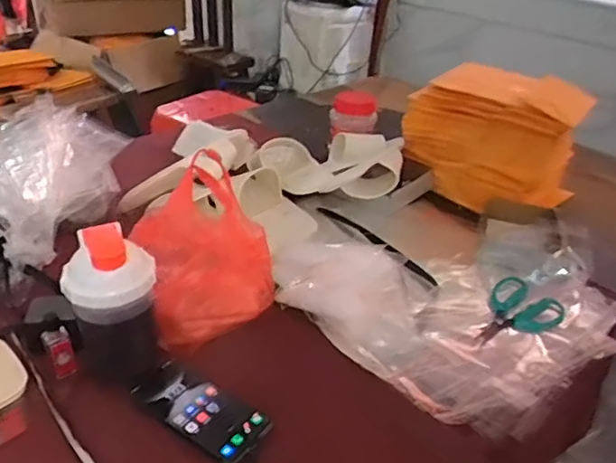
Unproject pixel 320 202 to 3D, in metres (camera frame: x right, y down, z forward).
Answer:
(0.025, -0.060, 1.207)

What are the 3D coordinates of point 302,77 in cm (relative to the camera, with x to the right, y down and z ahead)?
(-2.9, -75.3, 287.0)

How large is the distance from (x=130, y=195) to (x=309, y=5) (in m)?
1.76

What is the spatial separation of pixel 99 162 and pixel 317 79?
1.92m

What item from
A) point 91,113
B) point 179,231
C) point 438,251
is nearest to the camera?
point 179,231

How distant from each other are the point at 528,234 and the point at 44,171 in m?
0.80

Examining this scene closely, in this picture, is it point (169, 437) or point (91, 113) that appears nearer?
point (169, 437)

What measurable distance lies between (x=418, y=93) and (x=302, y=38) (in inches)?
62.44

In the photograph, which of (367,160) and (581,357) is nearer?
(581,357)

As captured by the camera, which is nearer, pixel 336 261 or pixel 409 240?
pixel 336 261

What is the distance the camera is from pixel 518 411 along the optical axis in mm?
711

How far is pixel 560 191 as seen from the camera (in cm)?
129.2

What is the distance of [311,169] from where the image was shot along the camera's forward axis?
1.25 meters

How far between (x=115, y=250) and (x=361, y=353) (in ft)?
1.12

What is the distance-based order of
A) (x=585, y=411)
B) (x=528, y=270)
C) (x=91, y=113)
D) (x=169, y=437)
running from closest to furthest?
1. (x=169, y=437)
2. (x=585, y=411)
3. (x=528, y=270)
4. (x=91, y=113)

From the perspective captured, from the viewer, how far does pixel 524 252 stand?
983 mm

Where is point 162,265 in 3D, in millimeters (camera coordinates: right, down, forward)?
(-200, 46, 803)

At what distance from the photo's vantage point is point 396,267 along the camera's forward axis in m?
0.94

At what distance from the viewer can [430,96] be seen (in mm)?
1201

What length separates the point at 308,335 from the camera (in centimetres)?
80.7

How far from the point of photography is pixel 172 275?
79.6 centimetres

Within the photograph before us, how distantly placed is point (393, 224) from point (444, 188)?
171 millimetres

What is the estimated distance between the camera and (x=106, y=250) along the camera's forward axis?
622 millimetres
